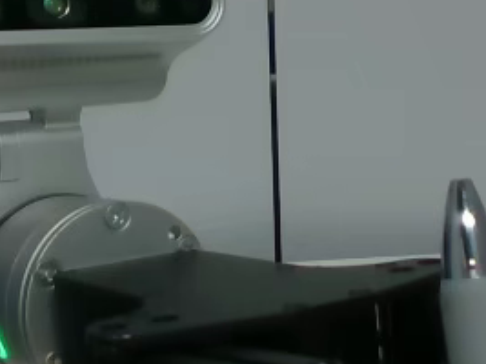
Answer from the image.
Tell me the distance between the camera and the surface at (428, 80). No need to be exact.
~73 centimetres

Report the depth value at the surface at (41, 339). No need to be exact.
~28 centimetres

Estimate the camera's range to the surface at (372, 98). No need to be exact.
~74 centimetres

